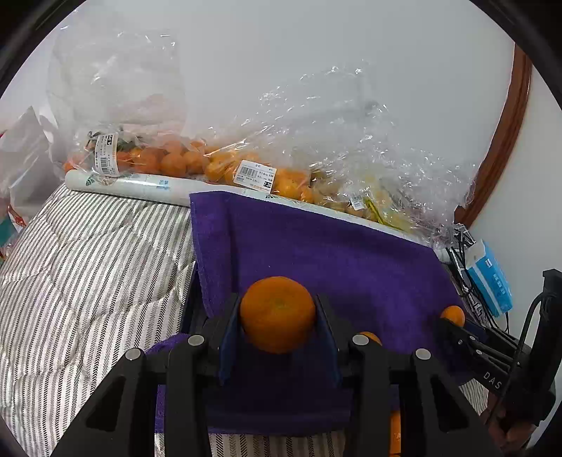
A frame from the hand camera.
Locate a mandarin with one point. [277, 313]
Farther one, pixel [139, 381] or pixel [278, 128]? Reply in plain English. Pixel [278, 128], it's more distant.
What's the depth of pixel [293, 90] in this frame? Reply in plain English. Estimated at 25.0 cm.
